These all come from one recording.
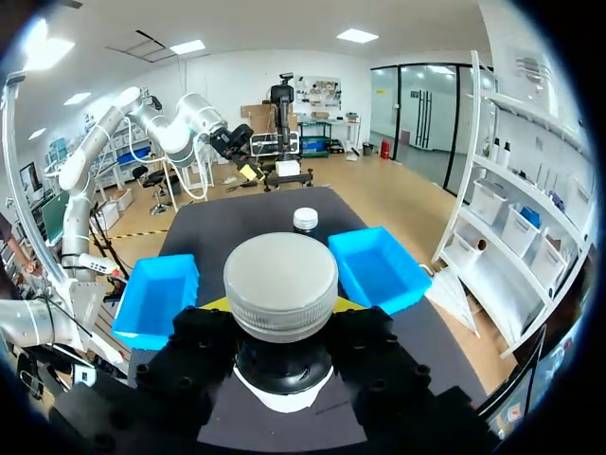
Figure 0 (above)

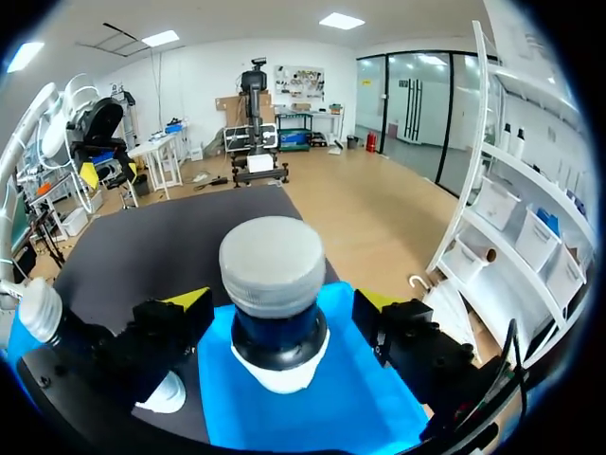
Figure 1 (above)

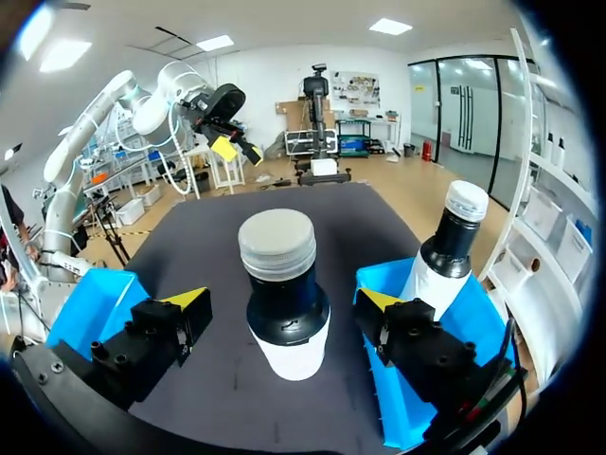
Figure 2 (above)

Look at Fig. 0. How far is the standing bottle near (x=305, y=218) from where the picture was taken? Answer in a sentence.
The standing bottle near (x=305, y=218) appears at a camera distance of 1.1 feet.
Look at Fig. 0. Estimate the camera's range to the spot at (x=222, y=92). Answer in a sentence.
As far as I can tell, the spot at (x=222, y=92) is 11.1 feet from the camera.
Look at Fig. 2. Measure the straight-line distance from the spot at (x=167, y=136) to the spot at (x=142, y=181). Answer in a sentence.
The actual distance between the spot at (x=167, y=136) and the spot at (x=142, y=181) is close to 15.4 feet.
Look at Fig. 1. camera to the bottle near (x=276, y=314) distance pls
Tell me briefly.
The bottle near (x=276, y=314) is at a depth of 0.2 feet.
